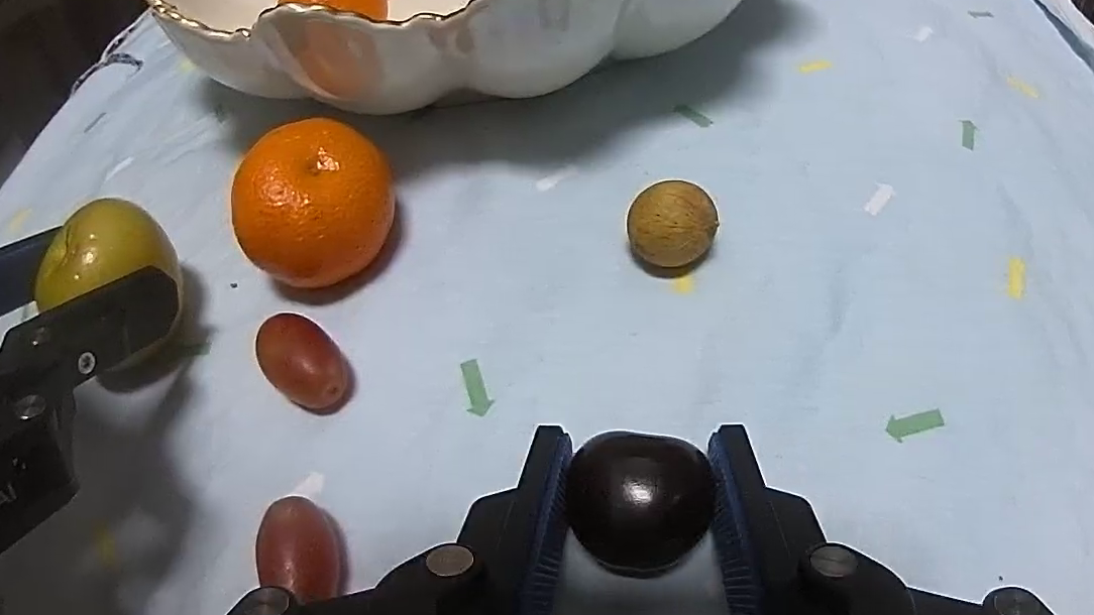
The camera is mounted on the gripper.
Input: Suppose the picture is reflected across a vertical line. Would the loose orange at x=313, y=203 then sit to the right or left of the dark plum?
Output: right
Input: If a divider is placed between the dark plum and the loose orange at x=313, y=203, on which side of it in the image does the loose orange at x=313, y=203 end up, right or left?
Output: left
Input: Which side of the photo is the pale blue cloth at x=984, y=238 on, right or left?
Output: right
